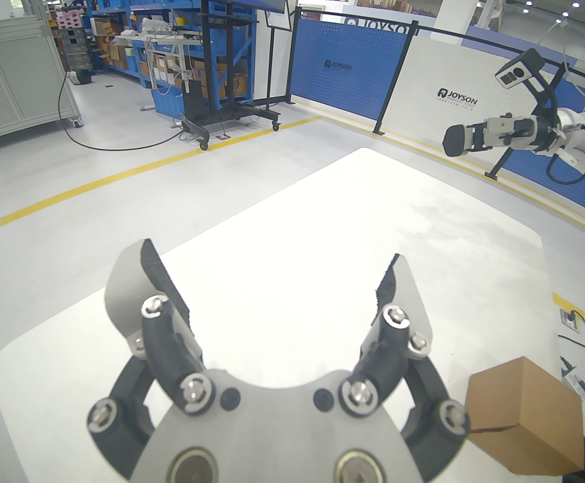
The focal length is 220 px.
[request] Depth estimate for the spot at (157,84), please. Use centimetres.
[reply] 275.5 cm
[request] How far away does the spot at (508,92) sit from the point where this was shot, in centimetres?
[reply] 190.0 cm
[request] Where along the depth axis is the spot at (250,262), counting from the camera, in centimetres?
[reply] 35.8 cm
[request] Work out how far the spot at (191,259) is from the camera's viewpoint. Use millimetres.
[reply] 345 mm
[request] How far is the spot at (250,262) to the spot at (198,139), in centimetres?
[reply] 218.6 cm
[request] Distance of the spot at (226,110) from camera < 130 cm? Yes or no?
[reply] No
